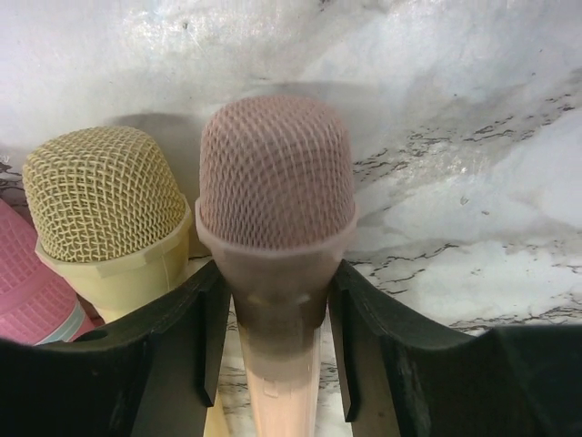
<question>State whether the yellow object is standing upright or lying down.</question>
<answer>Lying down</answer>
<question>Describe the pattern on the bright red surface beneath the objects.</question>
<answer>The surface isn't red; it is white with grey, marble-like veins.</answer>
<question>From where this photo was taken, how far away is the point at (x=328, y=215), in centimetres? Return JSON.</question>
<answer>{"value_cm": 10.4}</answer>
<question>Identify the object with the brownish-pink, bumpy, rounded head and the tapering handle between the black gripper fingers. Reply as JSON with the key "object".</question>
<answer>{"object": "toy microphone"}</answer>
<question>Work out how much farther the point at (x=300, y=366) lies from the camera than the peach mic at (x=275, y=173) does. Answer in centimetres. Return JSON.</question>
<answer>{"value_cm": 4.6}</answer>
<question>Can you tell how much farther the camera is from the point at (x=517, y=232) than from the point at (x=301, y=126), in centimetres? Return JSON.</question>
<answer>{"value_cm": 4.3}</answer>
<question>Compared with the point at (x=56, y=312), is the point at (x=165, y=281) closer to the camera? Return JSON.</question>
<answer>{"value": true}</answer>
